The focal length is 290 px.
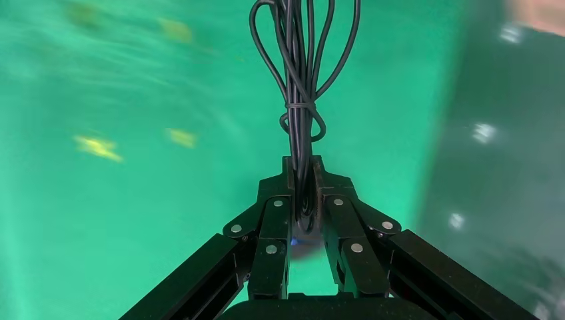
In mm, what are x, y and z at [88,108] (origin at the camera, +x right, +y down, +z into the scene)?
(-139, -39, 204)

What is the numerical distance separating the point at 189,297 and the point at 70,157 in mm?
189

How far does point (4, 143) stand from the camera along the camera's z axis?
0.608 feet

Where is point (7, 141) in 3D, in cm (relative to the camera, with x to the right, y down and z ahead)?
(-17.8, -1.4, 18.6)

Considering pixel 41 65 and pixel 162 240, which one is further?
pixel 162 240

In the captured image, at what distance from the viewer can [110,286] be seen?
0.245 metres

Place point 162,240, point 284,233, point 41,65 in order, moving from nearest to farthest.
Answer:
1. point 284,233
2. point 41,65
3. point 162,240

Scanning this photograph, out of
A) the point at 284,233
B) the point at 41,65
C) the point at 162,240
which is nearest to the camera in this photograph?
the point at 284,233

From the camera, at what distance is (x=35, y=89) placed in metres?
0.186

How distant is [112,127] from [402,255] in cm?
21.5

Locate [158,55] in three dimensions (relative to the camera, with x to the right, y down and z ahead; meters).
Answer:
(-0.096, -0.083, 0.220)

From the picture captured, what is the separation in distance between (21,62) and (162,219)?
0.480ft

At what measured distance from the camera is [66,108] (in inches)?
7.76

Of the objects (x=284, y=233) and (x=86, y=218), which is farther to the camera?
(x=86, y=218)

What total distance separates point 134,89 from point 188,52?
0.168 feet

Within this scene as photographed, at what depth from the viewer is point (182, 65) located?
232mm

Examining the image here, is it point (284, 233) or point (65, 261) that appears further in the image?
point (65, 261)

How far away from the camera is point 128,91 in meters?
0.216

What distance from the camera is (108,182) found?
225 millimetres

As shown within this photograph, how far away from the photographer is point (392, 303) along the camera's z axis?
6.5 centimetres

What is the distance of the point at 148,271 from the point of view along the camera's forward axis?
26.0 centimetres

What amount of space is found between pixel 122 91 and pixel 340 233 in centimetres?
19.7

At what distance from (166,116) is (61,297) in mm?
164
